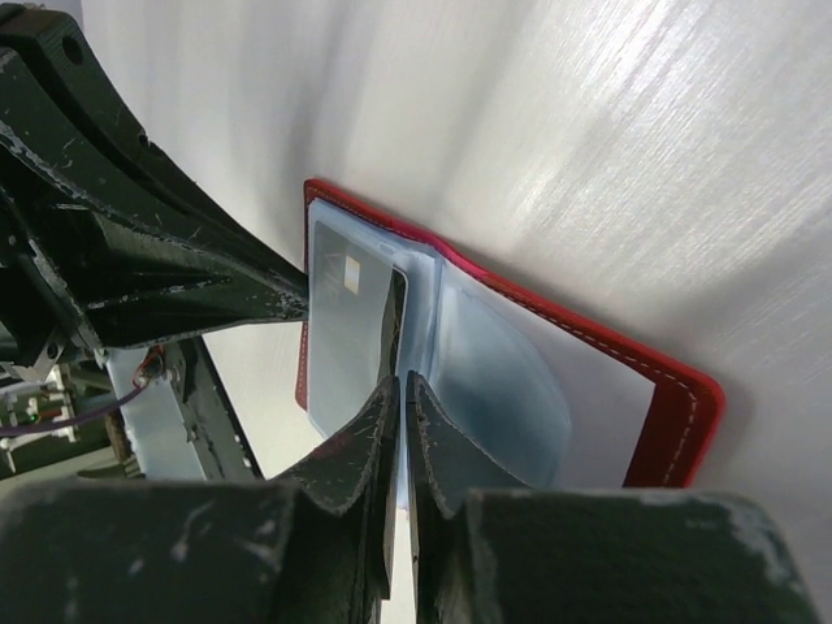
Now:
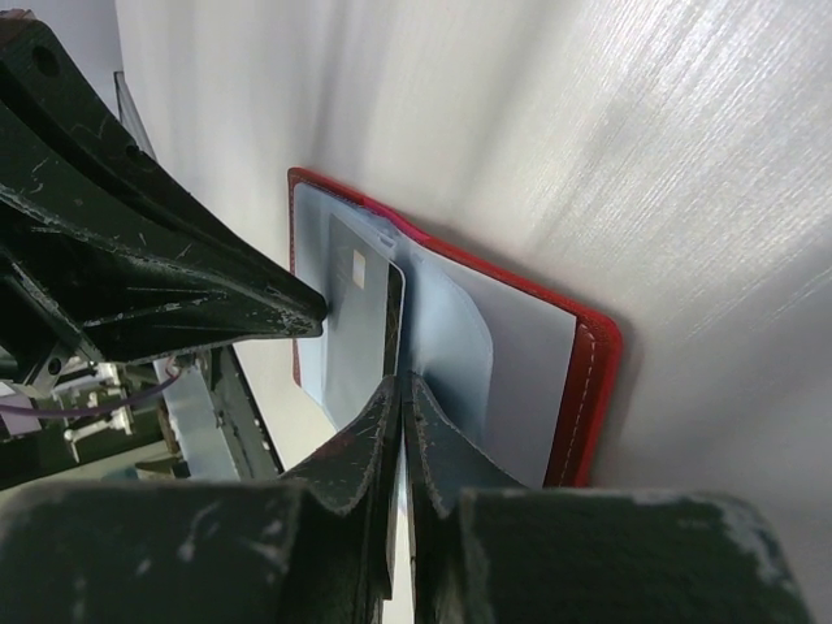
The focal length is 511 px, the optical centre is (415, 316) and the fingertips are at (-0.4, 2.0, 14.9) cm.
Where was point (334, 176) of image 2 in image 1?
[344, 186]
